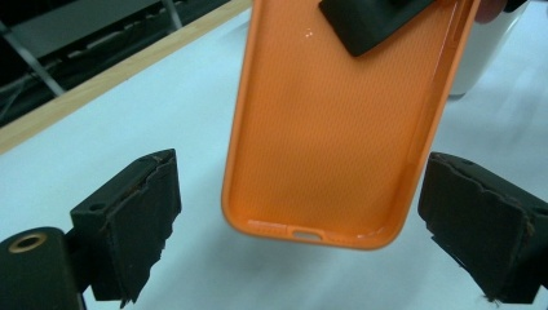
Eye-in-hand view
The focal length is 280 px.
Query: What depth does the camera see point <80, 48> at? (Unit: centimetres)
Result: Looks like 176.4cm.
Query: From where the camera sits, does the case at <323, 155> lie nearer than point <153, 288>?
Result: Yep.
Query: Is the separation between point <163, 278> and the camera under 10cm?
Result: Nope.
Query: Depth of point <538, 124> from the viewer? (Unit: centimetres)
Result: Point <538, 124> sits about 23.7cm away.
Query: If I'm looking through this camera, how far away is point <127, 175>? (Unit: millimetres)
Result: 72mm or so.
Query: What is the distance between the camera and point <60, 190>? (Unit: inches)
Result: I'd say 10.1in.
